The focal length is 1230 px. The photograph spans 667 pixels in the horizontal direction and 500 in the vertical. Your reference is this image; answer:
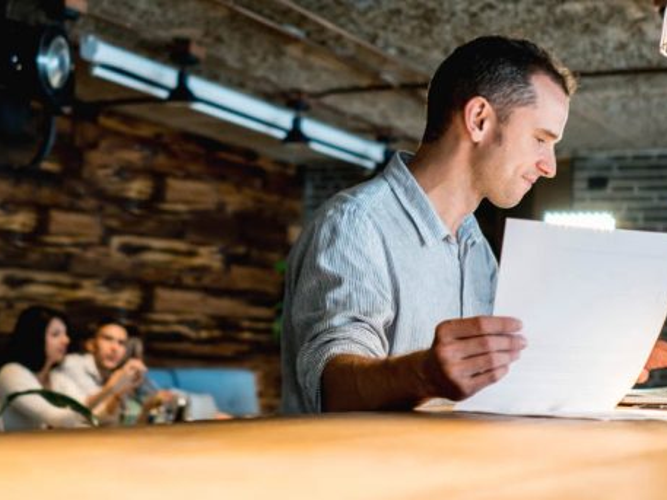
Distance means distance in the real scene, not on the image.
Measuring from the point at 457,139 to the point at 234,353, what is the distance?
6.81 metres

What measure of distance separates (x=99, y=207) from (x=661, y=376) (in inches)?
153

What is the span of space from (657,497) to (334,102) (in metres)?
6.78

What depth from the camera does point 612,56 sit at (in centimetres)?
601

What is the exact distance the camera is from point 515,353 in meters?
1.38

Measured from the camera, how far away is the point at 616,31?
5.52m

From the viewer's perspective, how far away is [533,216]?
8873 mm

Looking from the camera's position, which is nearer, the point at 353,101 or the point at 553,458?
the point at 553,458

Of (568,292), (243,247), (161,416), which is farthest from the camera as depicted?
(243,247)

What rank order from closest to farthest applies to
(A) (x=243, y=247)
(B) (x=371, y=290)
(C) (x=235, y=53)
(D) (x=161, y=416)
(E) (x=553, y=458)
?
(E) (x=553, y=458), (B) (x=371, y=290), (D) (x=161, y=416), (C) (x=235, y=53), (A) (x=243, y=247)

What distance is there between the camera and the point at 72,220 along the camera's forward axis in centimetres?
740

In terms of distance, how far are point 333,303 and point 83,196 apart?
234 inches

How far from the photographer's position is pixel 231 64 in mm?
6292

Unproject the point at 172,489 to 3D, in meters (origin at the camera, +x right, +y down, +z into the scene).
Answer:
(-0.08, 0.13, 0.64)

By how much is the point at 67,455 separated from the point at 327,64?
562 cm

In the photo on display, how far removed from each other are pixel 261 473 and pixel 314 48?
533 centimetres

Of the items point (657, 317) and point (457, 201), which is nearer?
point (657, 317)

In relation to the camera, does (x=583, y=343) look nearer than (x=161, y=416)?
Yes

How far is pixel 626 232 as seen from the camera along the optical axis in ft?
4.74

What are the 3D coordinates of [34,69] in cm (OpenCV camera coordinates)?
(-98, -59, 402)

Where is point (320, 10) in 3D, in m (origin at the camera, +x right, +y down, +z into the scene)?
(-0.06, -1.03, 5.26)

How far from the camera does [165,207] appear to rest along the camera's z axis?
8.11m

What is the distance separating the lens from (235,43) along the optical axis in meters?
5.83
